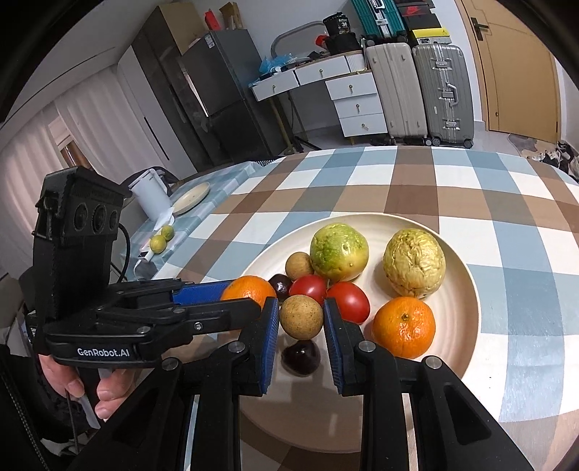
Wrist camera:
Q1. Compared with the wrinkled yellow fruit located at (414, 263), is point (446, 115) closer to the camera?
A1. No

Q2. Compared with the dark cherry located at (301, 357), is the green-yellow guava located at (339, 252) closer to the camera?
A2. No

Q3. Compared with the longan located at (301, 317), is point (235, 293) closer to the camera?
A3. No

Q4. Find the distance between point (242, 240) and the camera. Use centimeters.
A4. 30.4 cm, roughly.

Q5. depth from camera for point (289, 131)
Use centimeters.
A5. The depth is 209.6 cm.

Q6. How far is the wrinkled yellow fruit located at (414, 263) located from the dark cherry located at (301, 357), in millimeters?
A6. It's about 96 mm.

